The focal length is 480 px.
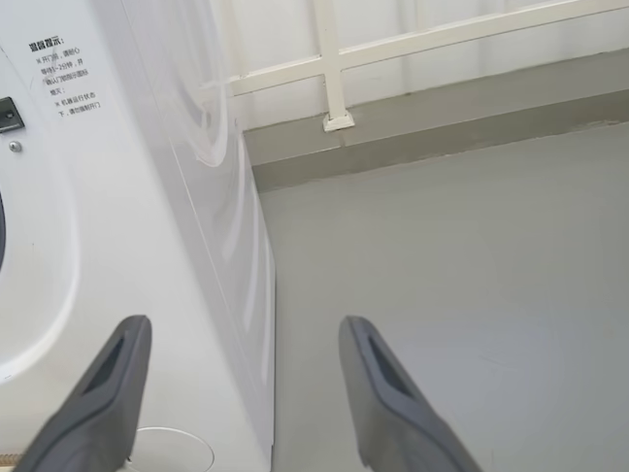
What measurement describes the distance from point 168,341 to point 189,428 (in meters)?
0.126

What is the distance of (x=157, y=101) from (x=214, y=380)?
0.791ft

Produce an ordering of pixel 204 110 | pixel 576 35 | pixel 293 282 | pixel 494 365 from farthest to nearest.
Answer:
1. pixel 576 35
2. pixel 293 282
3. pixel 494 365
4. pixel 204 110

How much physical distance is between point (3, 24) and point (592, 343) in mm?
684

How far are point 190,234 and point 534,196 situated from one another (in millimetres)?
744

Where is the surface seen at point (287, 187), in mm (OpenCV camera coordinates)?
(-64, -109, 1110)

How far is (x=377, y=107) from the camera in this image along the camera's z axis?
1.186 m

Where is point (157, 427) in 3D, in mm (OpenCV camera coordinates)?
(-155, 192, 455)

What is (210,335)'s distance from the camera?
0.384m

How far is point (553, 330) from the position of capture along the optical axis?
66.2cm

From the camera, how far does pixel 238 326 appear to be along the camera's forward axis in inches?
17.92

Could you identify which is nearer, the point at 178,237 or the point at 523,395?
the point at 178,237

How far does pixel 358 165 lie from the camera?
1089 millimetres

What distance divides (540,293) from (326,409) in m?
0.341

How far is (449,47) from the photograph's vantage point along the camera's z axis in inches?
45.49

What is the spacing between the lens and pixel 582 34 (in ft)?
3.828

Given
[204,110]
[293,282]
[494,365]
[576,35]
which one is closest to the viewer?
[204,110]

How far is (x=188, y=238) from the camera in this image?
1.136 feet

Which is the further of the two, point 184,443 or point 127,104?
point 184,443

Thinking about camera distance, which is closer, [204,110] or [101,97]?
[101,97]

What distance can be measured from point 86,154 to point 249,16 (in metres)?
0.816

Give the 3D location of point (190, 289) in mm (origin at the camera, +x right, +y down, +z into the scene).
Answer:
(-94, 41, 356)

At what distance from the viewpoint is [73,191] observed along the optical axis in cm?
30.7
